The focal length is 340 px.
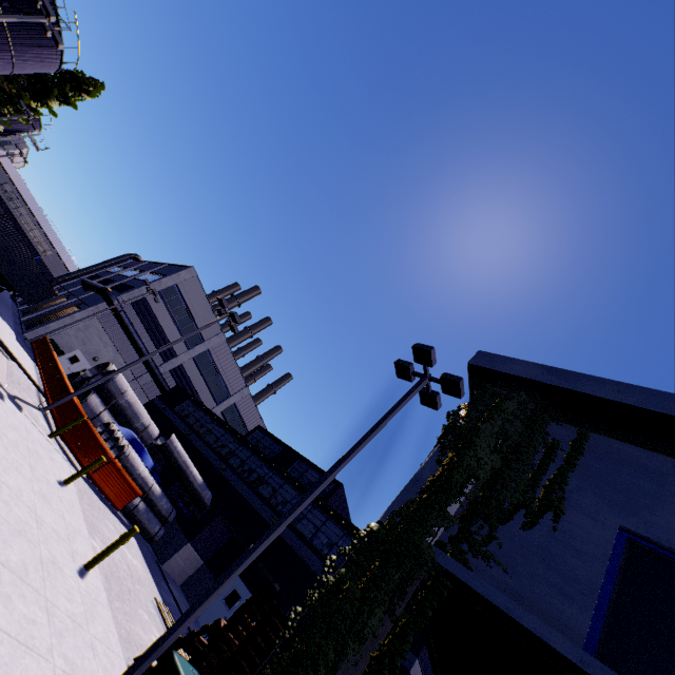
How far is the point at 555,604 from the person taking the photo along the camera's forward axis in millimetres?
5562

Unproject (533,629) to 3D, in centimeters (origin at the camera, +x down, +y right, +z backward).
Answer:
(432, 290, -500)

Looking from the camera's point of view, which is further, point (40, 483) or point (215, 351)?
point (215, 351)

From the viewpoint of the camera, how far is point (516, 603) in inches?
209

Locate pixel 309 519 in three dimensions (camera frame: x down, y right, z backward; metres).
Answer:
(9.75, -1.50, -18.09)

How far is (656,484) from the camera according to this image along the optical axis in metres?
6.80

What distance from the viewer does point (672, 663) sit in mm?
4805

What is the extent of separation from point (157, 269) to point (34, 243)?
40.6 metres

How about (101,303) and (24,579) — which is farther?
(101,303)

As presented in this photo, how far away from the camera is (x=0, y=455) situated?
762 cm

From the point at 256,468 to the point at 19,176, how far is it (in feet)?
266

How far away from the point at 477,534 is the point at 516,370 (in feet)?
14.1

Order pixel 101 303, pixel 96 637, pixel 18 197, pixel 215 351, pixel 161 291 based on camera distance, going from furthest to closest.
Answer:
pixel 18 197 → pixel 215 351 → pixel 161 291 → pixel 101 303 → pixel 96 637

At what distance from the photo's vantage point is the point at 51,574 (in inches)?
247

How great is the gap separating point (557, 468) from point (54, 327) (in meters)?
36.2

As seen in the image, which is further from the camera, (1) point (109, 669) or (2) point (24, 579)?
(1) point (109, 669)

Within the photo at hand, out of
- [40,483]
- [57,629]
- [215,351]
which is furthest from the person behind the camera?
[215,351]

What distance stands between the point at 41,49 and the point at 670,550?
132ft

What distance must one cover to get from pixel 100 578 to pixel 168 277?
100 ft

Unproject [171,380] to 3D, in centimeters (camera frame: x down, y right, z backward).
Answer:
(463, -1800, -3656)

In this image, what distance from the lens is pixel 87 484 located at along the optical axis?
14.3 m

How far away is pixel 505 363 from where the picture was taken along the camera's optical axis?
937 cm

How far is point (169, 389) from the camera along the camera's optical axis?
1330 inches
